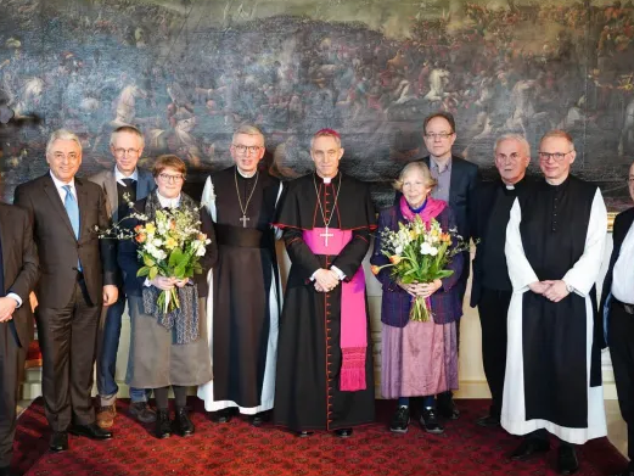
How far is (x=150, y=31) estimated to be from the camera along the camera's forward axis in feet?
20.3

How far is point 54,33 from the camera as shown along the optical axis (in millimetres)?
6204

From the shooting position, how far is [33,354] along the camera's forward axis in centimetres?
624

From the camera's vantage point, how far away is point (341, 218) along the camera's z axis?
5.20 metres

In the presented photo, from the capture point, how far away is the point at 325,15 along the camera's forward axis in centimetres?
617

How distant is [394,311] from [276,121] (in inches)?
88.1

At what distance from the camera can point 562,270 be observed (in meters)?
4.56

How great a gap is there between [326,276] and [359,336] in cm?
57

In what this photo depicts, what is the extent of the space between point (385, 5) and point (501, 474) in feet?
13.4

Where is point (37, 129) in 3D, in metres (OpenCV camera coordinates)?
(-2.60, -1.01, 6.28)

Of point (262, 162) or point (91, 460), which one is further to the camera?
point (262, 162)

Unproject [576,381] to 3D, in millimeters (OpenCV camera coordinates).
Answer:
(1734, 960, 4532)

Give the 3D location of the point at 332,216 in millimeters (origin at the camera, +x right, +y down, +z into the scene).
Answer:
(121, -168, 5203)

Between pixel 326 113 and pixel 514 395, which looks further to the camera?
pixel 326 113

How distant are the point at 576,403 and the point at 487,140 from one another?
2.67 m

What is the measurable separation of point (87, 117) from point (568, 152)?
4232 mm

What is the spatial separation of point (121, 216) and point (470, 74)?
3362 millimetres

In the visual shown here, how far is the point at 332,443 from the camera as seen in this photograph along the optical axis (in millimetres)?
4996

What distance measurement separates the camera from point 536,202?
466 centimetres

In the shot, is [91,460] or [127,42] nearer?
[91,460]

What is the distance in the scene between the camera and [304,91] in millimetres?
6235
